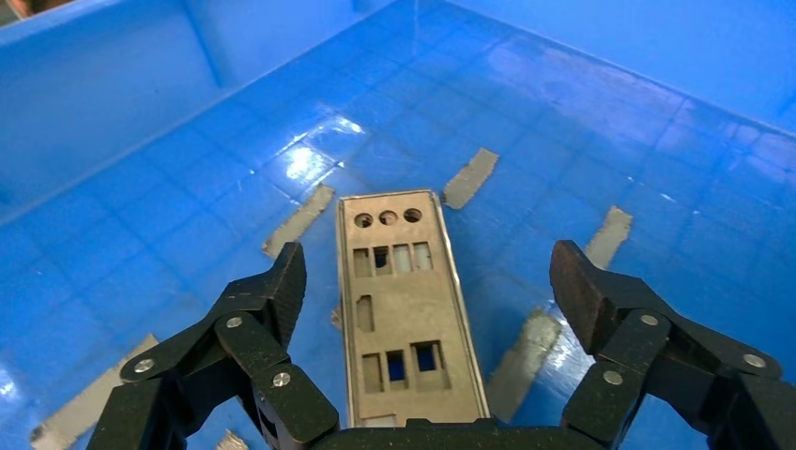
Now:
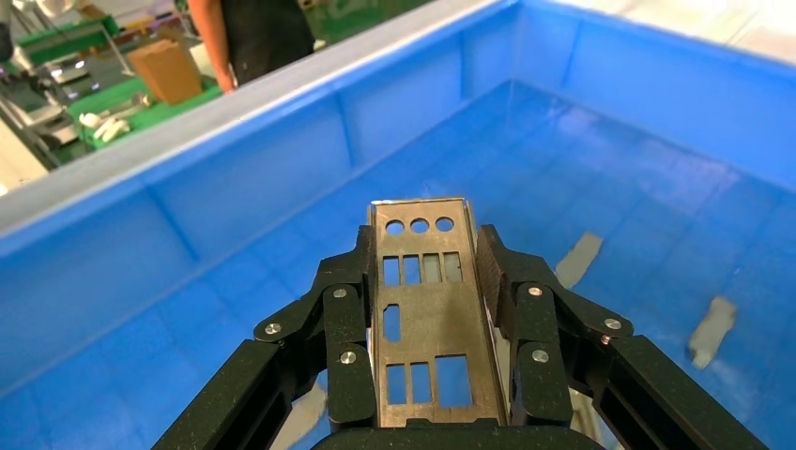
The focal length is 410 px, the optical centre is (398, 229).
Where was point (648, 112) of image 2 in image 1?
[553, 20]
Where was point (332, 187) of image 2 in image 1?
[196, 113]
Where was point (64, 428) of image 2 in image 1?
out of view
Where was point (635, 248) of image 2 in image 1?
[532, 163]
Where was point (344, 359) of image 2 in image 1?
on the gripper
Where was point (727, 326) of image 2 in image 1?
[622, 236]
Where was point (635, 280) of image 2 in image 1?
[530, 195]
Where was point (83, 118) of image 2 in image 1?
out of view
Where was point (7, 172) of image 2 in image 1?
out of view
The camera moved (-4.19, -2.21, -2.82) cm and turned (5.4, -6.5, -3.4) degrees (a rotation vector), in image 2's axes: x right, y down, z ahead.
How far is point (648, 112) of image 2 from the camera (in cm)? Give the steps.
In image 1: (553, 20)
Lens distortion: small
With the camera's turn undone = (553, 20) rotated by (-5.4, 6.5, 3.4) degrees = (612, 68)
Shift in y = 68 − 112 = -44 px
Pixels from centre = 68 − 229 = -161 px
Depth = (focal length × move down − pixels from centre × move ahead) ÷ shift = (410 × (-2.21) − (-161) × (-2.82)) ÷ (-44) = (-906.1 − 454.02) ÷ (-44) = -1360.12 ÷ (-44) = 30.9 cm
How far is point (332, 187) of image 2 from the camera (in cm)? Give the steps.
In image 1: (196, 113)
Lens distortion: small
With the camera's turn undone = (196, 113) rotated by (-5.4, 6.5, 3.4) degrees = (260, 148)
Shift in x = 260 − 332 = -72 px
Pixels from centre = 260 − 398 = -138 px
Depth = (focal length × move right − pixels from centre × move ahead) ÷ shift = (410 × (-4.19) − (-138) × (-2.82)) ÷ (-72) = (-1717.9 − 389.16) ÷ (-72) = -2107.06 ÷ (-72) = 29.3 cm
